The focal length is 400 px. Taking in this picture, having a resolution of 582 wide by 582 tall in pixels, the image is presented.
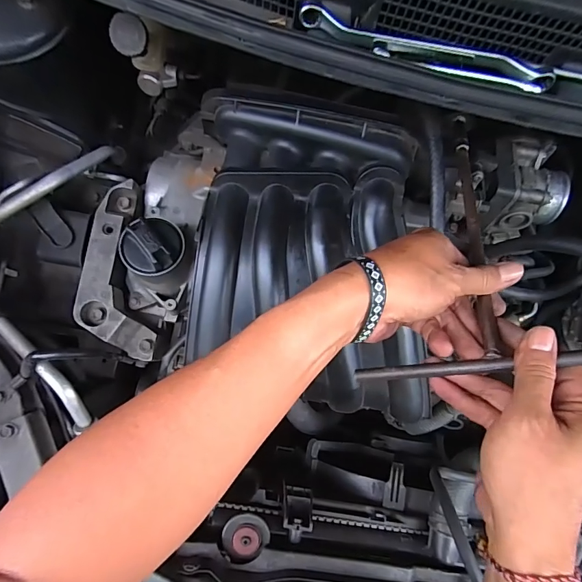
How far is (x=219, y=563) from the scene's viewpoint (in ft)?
1.392

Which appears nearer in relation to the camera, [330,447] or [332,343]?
[332,343]

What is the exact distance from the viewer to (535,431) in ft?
0.697

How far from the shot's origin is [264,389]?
0.234 meters

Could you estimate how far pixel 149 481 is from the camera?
0.661 ft

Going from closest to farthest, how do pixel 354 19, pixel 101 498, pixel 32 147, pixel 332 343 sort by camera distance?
pixel 101 498 → pixel 332 343 → pixel 354 19 → pixel 32 147

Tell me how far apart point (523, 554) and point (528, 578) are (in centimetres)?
1.1

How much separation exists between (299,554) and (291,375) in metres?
0.318

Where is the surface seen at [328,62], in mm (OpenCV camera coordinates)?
(29, -173, 319)

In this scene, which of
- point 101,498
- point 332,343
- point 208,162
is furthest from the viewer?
point 208,162

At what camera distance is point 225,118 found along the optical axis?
0.449m

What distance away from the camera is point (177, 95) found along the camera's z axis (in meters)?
0.629

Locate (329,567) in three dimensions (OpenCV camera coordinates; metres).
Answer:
(0.045, 0.321, 0.435)

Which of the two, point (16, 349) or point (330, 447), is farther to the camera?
point (330, 447)

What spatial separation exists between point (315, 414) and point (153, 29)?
575mm

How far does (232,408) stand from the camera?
0.223 m

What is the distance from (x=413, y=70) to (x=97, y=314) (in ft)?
1.379

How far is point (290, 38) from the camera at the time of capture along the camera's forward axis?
0.314 meters

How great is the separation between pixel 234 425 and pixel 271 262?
224 mm

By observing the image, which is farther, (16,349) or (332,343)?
(16,349)

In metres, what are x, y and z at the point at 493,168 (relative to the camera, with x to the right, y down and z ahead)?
(0.212, -0.126, 0.423)

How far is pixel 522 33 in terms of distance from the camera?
0.329m

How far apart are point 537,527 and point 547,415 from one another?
0.199ft
